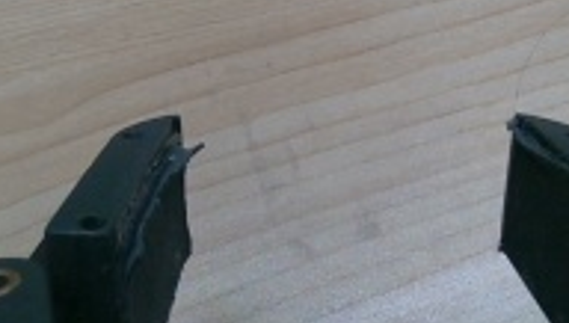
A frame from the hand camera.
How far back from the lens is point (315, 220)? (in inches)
around 6.1 inches
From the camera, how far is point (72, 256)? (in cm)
around 7.1 centimetres
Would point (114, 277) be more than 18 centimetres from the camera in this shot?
no
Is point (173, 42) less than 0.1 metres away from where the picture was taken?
no
